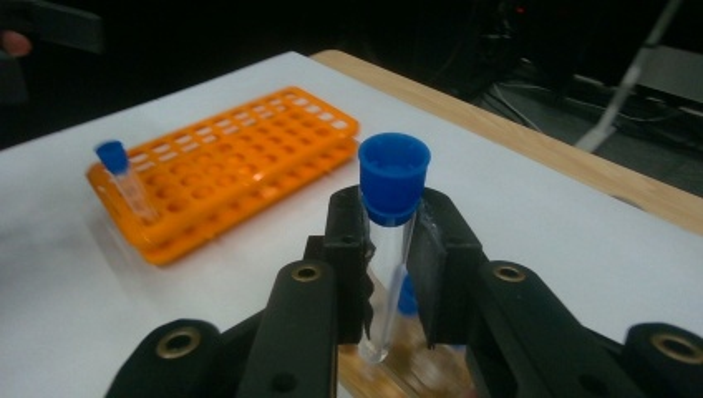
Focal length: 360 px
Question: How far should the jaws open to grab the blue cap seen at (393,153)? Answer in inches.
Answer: around 0.5 inches

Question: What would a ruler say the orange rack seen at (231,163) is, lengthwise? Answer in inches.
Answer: around 9.3 inches

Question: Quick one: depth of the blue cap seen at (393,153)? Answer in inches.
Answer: around 2.8 inches

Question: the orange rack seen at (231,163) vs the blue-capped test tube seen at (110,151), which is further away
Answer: the orange rack

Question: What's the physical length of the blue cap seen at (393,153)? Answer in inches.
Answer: around 0.7 inches

